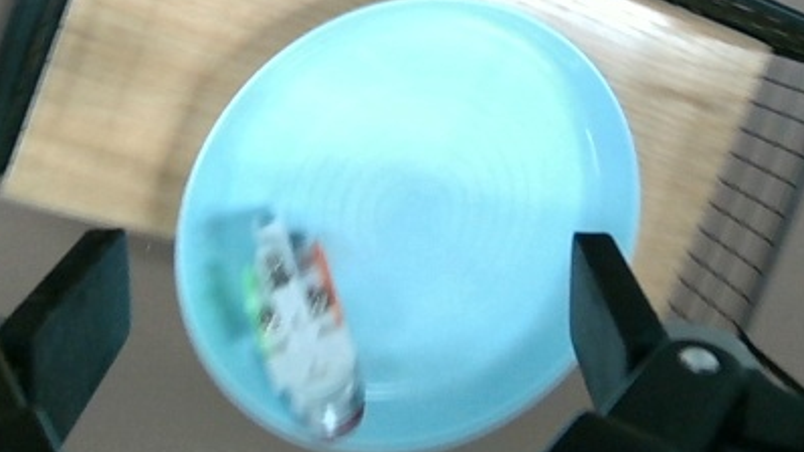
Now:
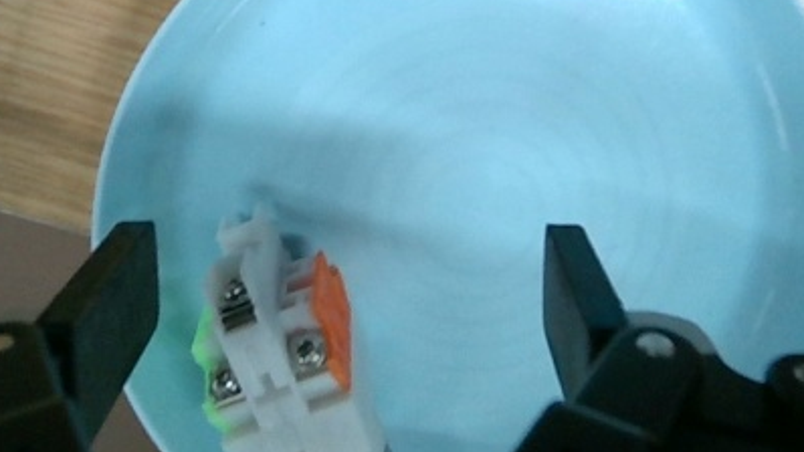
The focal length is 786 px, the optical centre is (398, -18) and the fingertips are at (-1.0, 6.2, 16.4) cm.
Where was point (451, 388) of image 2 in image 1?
[390, 325]
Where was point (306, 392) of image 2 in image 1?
[316, 326]
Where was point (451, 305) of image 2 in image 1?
[392, 272]
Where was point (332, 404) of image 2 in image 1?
[331, 333]
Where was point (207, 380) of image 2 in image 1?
[253, 322]
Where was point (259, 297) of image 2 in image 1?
[291, 267]
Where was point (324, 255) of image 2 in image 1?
[318, 241]
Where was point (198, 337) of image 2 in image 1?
[250, 294]
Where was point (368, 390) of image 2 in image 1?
[347, 325]
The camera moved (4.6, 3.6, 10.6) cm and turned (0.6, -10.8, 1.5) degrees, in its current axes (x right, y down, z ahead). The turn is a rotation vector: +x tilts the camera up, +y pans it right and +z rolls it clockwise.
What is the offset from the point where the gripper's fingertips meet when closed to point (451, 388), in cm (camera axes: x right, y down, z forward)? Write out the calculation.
In image 1: (390, 325)
Lens distortion: small
With the camera's turn undone = (390, 325) rotated by (-0.6, 10.8, -1.5) degrees = (549, 339)
Parallax in x = 549 - 451 = 98 px
Pixels from centre = 549 - 398 = 151 px
Depth = (focal length · move right - pixels from centre · move ahead) / parallax = (786 · 4.6 - 151 · 10.6) / 98 = (3615.6 - 1600.6) / 98 = 2015 / 98 = 20.6 cm
Right of the camera ≈ 1.4 cm
Down from the camera ≈ 10.8 cm
Offset = (right, down, depth) - fingertips = (1.4, 10.8, 20.6) - (-1.0, 6.2, 16.4) = (2.4, 4.6, 4.2) cm
Between the fingers? no
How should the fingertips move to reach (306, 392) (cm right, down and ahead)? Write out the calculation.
In image 1: (316, 326)
Lens distortion: small
With the camera's turn undone = (316, 326) rotated by (-0.6, 10.8, -1.5) degrees = (474, 336)
Parallax in x = 474 - 306 = 168 px
Pixels from centre = 474 - 398 = 76 px
Depth = (focal length · move right - pixels from centre · move ahead) / parallax = (786 · 4.6 - 76 · 10.6) / 168 = (3615.6 - 805.6) / 168 = 2810 / 168 = 16.7 cm
Right of the camera = (x - centre x) · depth / focal length = (306 - 398) · 16.7 / 786 = -2.0 cm
Down from the camera = (y - centre y) · depth / focal length = (392 - (-18)) · 16.7 / 786 = 8.7 cm
Offset = (right, down, depth) - fingertips = (-2.0, 8.7, 16.7) - (-1.0, 6.2, 16.4) = (-1.0, 2.5, 0.3) cm
Between the fingers? no
